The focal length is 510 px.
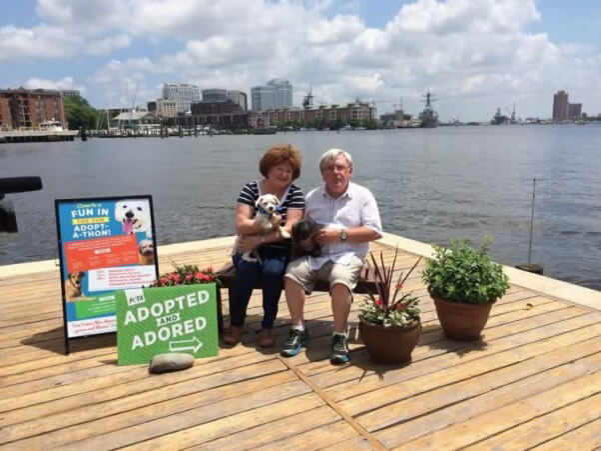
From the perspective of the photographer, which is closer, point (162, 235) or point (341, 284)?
point (341, 284)

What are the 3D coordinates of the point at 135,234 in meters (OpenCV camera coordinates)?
(-1.18, 0.06, 3.64)

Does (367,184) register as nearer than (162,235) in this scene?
No

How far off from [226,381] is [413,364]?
1141mm

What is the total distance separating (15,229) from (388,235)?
16.3 ft

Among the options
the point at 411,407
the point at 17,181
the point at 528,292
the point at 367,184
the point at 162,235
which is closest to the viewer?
the point at 17,181

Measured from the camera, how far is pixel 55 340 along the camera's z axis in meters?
3.60

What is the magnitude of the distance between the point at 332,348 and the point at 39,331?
7.18 feet

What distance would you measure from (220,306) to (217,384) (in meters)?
0.68

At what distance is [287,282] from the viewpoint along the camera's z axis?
3.30 meters

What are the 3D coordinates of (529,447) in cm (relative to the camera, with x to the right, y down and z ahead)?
(103, 99, 228)

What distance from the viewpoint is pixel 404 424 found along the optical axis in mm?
2477

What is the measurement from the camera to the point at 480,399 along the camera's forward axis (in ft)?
8.84

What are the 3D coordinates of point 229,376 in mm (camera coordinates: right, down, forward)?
(-419, 885, 2988)

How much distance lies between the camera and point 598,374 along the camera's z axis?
2924 mm

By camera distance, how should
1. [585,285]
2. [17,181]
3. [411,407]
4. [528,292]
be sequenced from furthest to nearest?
[585,285] → [528,292] → [411,407] → [17,181]

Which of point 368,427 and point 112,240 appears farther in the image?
point 112,240

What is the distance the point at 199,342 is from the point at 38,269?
2.92 meters

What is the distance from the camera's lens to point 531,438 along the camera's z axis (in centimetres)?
235

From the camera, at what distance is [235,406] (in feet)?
8.71

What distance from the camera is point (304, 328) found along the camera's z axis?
11.3 ft

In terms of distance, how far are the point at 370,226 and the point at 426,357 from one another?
0.90 metres

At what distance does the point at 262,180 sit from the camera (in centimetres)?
359
